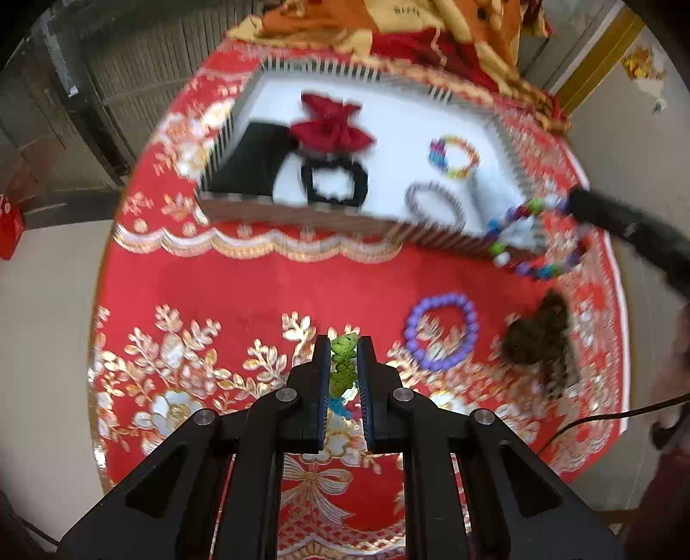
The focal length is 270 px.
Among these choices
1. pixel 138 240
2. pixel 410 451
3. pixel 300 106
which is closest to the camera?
pixel 410 451

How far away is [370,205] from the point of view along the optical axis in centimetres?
22.7

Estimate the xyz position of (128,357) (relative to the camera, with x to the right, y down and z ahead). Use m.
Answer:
(-0.168, 0.060, 0.154)

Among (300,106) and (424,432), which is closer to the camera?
(424,432)

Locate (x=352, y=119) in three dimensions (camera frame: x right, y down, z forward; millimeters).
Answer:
(12, -182, 259)

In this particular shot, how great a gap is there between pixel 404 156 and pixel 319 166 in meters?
0.10

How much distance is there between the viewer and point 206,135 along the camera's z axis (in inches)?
8.90

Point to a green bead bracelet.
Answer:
(343, 366)

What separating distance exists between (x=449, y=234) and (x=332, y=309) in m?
0.11

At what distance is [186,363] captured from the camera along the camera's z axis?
0.547 ft

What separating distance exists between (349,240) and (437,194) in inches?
4.25

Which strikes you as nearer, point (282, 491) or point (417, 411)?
point (417, 411)

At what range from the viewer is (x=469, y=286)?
0.736 ft

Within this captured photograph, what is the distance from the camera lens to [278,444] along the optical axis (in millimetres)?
61

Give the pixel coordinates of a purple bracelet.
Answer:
(440, 332)

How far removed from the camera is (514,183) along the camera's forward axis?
10.33 inches

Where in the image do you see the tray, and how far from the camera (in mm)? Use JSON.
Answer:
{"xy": [302, 211], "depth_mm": 185}

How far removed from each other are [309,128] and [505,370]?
28.9cm

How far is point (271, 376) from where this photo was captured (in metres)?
0.18

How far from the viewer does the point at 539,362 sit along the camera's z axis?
0.22 m
